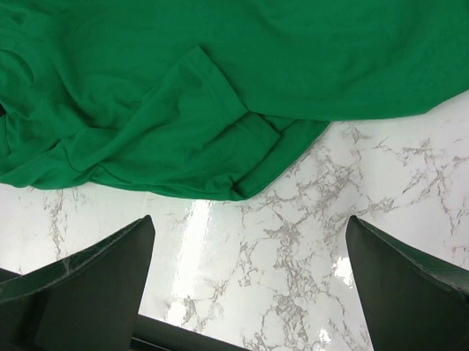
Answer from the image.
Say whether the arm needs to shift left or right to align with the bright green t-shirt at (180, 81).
Left.

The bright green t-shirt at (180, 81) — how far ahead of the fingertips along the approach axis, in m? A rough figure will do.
0.22 metres.

